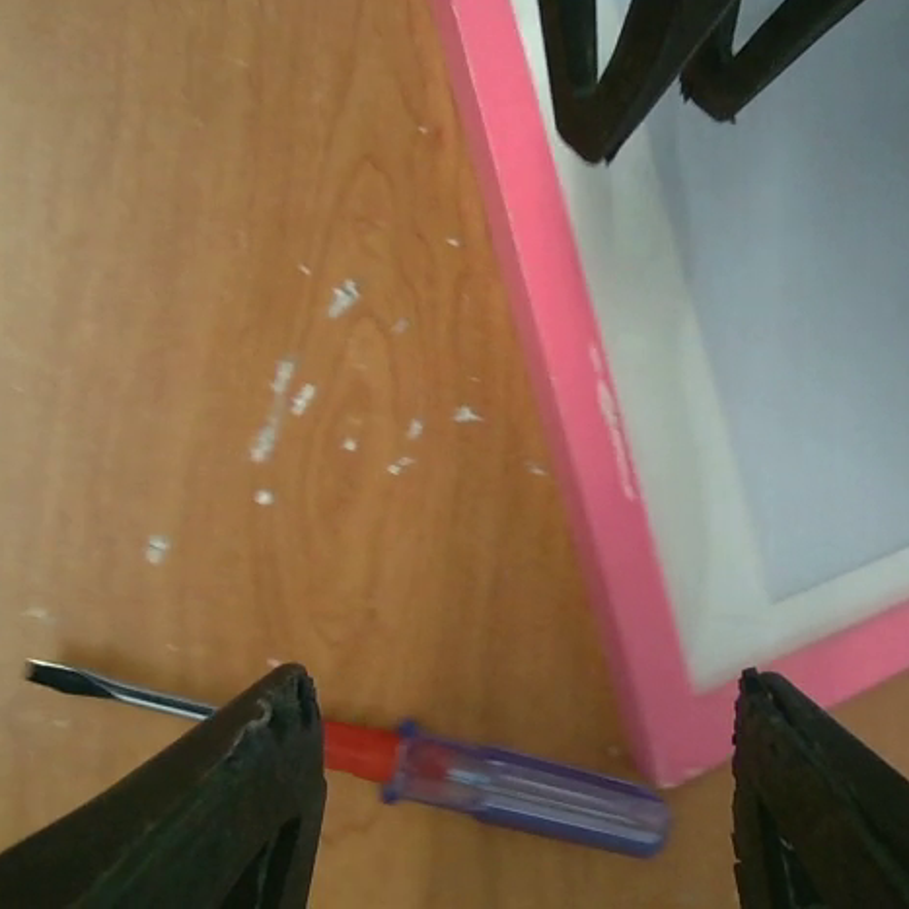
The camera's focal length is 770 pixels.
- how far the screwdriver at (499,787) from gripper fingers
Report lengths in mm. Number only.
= 148
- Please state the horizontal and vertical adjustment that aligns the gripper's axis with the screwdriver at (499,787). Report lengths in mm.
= left 10 / down 123
